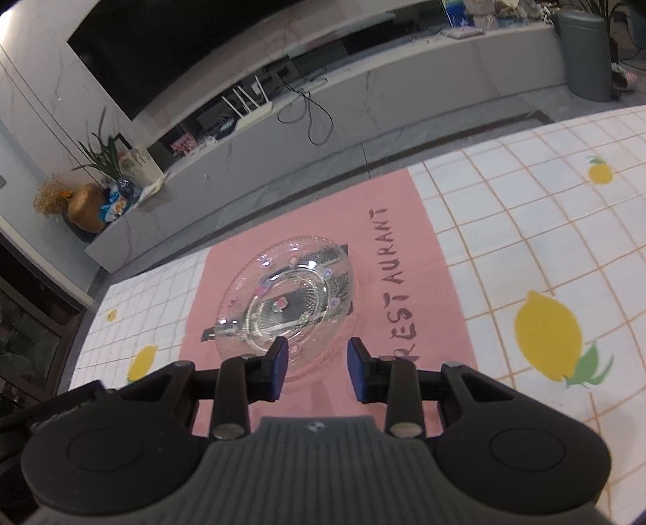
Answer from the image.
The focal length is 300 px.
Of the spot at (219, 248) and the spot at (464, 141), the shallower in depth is the spot at (219, 248).
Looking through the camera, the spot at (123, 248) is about 172.3 cm away.
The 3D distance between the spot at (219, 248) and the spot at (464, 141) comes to 94.3 cm.
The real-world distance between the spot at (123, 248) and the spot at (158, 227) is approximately 40.3 cm.
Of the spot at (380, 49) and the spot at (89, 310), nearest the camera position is the spot at (380, 49).
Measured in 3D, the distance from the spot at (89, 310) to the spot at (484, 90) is 279.6 cm.
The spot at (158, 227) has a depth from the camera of 158.5 cm.
